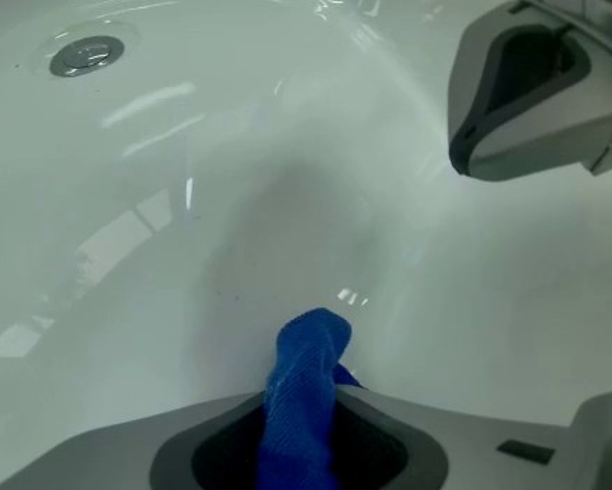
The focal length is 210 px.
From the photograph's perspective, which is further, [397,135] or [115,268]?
[397,135]

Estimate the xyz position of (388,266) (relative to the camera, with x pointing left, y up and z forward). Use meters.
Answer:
(-0.060, -0.014, 0.150)

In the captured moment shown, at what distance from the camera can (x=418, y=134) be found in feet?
0.81

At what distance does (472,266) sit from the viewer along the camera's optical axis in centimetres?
17.9

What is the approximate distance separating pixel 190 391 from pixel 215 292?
48mm

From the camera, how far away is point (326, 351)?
0.08m

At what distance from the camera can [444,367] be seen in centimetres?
13.0

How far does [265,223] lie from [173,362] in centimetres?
8.9

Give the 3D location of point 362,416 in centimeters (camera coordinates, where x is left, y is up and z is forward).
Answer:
(-2.1, -5.8, 5.7)

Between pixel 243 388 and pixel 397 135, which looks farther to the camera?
pixel 397 135

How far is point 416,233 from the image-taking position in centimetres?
17.2

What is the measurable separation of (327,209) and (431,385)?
149mm

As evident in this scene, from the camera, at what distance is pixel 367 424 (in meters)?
0.05

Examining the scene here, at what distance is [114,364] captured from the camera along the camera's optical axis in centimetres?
6.1

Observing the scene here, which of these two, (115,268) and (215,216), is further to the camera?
(215,216)

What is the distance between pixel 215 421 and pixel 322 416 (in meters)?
0.04

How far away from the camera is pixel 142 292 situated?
8.0cm

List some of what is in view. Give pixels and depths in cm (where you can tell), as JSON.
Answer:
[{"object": "drain", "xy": [86, 56]}, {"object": "blue cloth", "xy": [310, 351], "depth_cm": 8.1}]
